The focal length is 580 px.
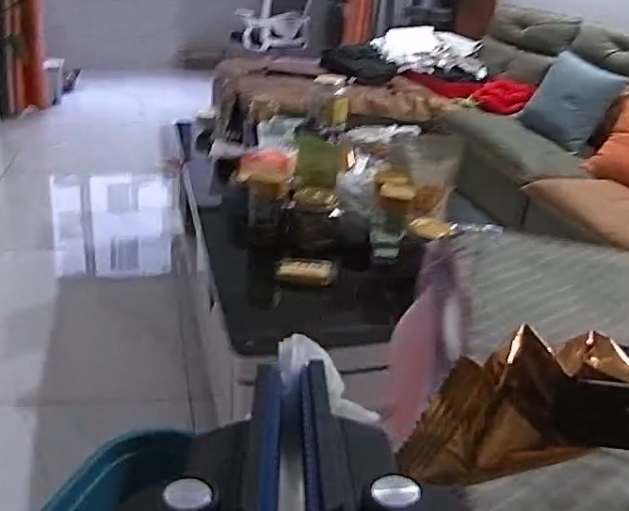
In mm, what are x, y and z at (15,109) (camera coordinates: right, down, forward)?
(-1724, -836, 2953)

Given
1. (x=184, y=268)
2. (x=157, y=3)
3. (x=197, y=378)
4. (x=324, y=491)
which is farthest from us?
(x=157, y=3)

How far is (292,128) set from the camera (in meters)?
1.62

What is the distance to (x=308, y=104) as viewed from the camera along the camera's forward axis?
1.83m

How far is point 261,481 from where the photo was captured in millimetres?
92

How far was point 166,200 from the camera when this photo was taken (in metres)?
2.12

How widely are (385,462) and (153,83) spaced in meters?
4.18

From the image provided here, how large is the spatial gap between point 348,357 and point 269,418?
28.91 inches

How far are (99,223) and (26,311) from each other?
1.853ft

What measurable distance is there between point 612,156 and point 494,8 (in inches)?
66.58

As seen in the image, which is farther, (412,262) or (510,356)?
(412,262)

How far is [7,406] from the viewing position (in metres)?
1.11

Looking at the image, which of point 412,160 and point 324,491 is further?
point 412,160

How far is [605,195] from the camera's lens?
5.324 ft

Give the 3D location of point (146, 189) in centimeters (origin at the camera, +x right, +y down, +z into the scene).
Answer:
(-66.1, -25.8, 220.6)

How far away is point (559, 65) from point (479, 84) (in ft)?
1.55

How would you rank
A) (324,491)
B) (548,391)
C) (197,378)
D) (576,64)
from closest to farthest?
1. (324,491)
2. (548,391)
3. (197,378)
4. (576,64)

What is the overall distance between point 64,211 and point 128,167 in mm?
478

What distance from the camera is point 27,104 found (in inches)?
120.29

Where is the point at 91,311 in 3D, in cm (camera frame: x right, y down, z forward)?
(-59.7, 15.3, 147.5)

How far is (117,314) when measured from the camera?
1.48 meters

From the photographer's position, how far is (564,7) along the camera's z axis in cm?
262.5

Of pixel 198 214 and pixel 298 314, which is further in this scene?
pixel 198 214
